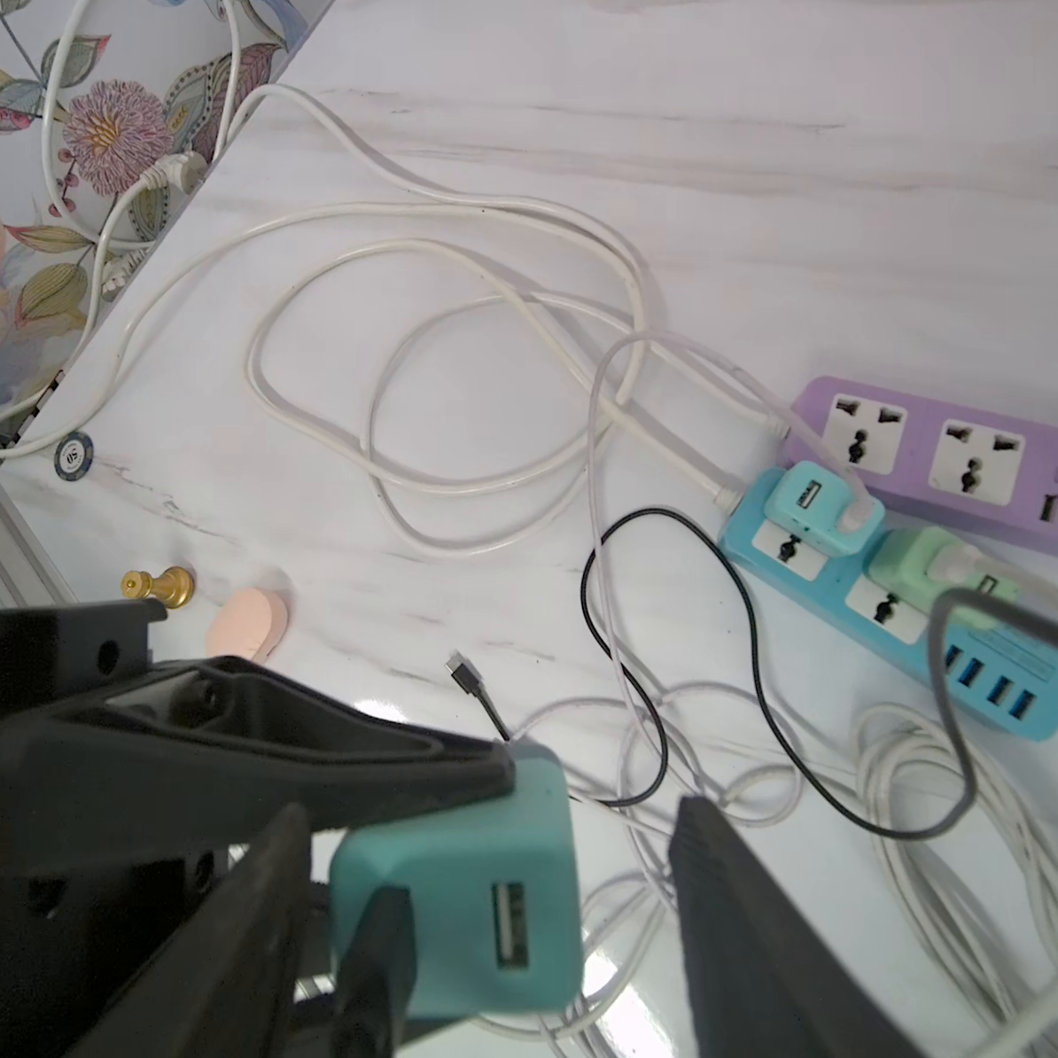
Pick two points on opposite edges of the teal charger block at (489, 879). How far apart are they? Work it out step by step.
Physical span ≈ 3.9 cm
Opposite edges: (330, 891), (576, 873)
Span in pixels = √((576 − 330)² + (891 − 873)²) = 247 px
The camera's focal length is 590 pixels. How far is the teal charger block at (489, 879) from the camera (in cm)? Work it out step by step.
Distance = focal length × physical span ÷ span in pixels = 590 × 3.9 ÷ 247 = 9.3 cm
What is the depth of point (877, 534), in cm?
29.6
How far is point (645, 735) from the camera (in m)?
0.327
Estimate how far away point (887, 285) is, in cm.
33.8
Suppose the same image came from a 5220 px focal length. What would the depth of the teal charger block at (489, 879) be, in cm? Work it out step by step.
Distance = focal length × physical span ÷ span in pixels = 5220 × 3.9 ÷ 247 = 82.4 cm
